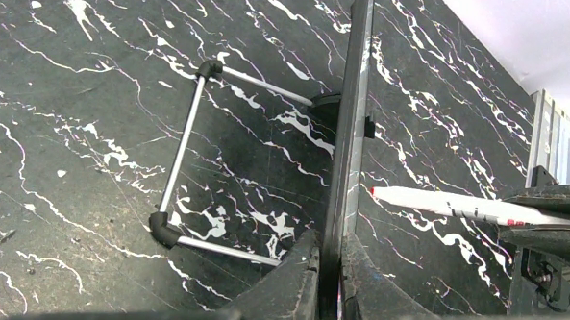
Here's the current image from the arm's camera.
Report fingertip-to-marker seen at <494, 211> range.
1) 46 mm
2) 78 mm
3) 134 mm
4) 230 mm
=> 2
